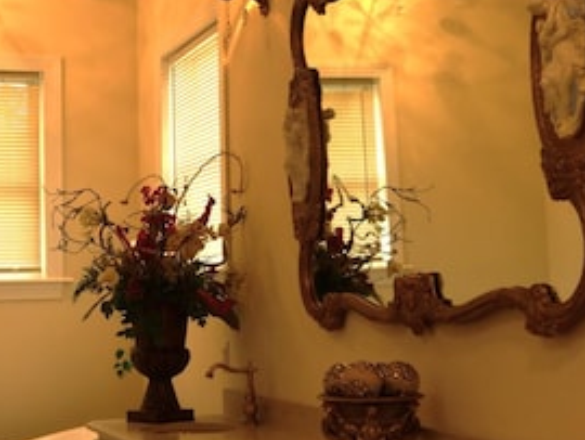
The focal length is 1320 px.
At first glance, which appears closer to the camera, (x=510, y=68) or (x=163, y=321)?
(x=510, y=68)

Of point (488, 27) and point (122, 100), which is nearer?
point (488, 27)

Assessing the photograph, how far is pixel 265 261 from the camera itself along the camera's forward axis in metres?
4.52

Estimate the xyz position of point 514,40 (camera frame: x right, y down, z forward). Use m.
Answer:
(0.49, -0.40, 2.90)

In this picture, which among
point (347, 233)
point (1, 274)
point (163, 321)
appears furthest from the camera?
point (1, 274)

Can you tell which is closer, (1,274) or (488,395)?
(488,395)

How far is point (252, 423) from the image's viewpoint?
4434mm

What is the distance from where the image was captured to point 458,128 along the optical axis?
310cm

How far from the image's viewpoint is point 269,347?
447 cm

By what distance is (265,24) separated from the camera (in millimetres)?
4442

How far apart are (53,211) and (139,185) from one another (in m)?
0.42

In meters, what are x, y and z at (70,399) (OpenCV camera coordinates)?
(-1.03, 0.84, 6.10)

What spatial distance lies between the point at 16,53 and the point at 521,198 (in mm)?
3759

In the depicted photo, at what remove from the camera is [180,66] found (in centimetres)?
563

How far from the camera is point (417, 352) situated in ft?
11.2

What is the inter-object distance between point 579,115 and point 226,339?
253cm

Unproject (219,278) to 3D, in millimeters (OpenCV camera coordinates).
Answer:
(-265, 213, 4784)

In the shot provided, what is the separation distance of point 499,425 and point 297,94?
4.54 ft

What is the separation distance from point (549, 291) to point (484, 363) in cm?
38

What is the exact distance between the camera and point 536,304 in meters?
2.80

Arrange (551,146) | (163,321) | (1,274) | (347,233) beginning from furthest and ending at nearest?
(1,274) → (163,321) → (347,233) → (551,146)

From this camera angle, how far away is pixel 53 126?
613cm

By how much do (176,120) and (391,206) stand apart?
94.7 inches
